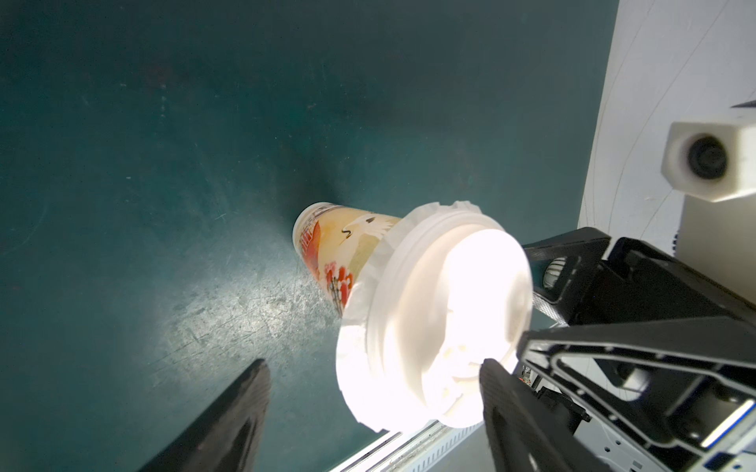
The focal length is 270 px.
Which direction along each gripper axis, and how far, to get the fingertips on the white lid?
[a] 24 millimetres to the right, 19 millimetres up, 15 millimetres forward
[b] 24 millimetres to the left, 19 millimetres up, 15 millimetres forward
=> a
